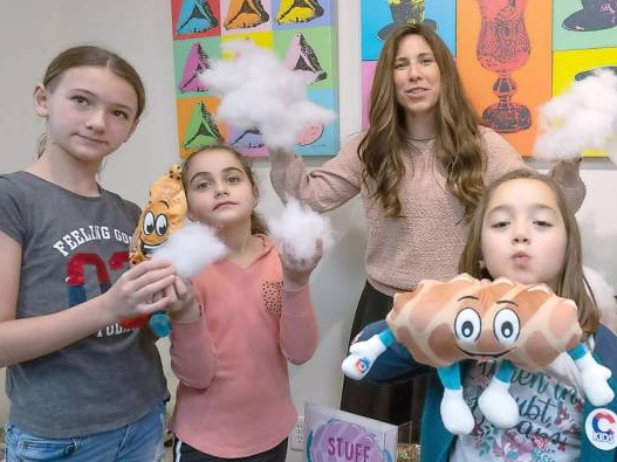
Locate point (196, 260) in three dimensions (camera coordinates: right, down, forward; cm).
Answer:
(-18, 5, 106)

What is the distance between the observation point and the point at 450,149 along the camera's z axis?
65.4 inches

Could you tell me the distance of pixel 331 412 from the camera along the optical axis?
57.1 inches

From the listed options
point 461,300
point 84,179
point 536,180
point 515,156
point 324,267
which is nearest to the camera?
point 461,300

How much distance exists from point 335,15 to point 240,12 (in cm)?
33

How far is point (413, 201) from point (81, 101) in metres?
0.87

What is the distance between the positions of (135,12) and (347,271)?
1.23m

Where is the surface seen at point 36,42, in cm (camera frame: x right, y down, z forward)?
(-101, -70, 243)

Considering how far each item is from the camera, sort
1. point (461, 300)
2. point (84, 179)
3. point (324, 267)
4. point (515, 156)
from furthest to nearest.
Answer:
point (324, 267), point (515, 156), point (84, 179), point (461, 300)

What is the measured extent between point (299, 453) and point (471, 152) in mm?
1227

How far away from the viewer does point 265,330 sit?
1.35m

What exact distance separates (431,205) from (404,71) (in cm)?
36

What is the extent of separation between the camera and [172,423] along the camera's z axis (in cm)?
136

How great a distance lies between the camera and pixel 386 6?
6.41 feet

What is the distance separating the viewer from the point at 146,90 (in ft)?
7.83

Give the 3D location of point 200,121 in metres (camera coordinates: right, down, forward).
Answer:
(-0.37, -0.38, 2.26)

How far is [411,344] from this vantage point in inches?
34.6

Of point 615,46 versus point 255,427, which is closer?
point 255,427

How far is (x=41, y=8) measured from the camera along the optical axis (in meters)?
2.45

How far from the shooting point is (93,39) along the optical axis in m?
2.48

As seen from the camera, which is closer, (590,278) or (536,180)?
(536,180)

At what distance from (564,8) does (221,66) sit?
1009mm

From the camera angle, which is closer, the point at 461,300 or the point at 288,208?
the point at 461,300
